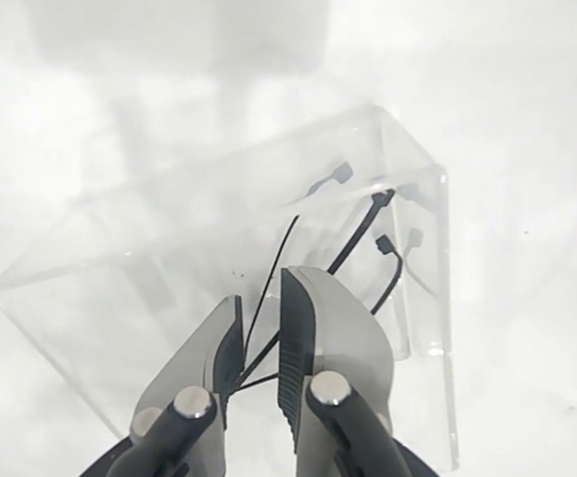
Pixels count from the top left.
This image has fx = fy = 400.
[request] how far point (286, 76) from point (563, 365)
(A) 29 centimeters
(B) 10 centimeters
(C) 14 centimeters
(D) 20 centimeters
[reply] (C) 14 centimeters
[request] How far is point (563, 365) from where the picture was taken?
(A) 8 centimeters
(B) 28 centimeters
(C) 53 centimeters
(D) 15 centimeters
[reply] (D) 15 centimeters
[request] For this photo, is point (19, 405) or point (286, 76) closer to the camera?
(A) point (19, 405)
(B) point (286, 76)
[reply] (B) point (286, 76)
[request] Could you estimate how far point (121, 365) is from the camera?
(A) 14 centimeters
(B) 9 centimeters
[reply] (A) 14 centimeters
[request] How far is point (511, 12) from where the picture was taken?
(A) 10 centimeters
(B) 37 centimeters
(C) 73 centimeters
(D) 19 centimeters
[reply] (A) 10 centimeters
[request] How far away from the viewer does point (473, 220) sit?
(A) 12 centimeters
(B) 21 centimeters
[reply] (A) 12 centimeters
